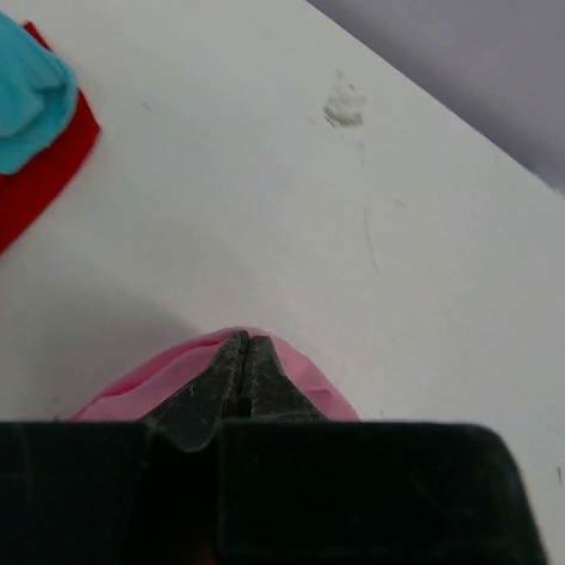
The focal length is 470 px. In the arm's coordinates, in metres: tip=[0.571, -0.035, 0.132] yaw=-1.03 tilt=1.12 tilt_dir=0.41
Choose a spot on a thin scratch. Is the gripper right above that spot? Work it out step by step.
Thin scratch: at (366, 211)
Where the gripper would land: (204, 367)
Error right in the image ≈ 0.095 m
Error up in the image ≈ 0.097 m
Image right, in the arm's axes = (cos(yaw), sin(yaw)) = (cos(-1.03), sin(-1.03)) = (0.515, -0.857)
Image up, in the arm's axes = (-sin(yaw), cos(yaw)) = (0.857, 0.515)
Move = error right · image right + error up · image up = 0.095 · (0.515, -0.857) + 0.097 · (0.857, 0.515) = (0.132, -0.031) m
Goal = tip + move = (0.571, -0.035) + (0.132, -0.031) = (0.703, -0.066) m
Length of the move = √(0.132² + (-0.031)²) = 0.136 m
Lined up (within 0.02 m)? 0.136 ≥ 0.02, so no
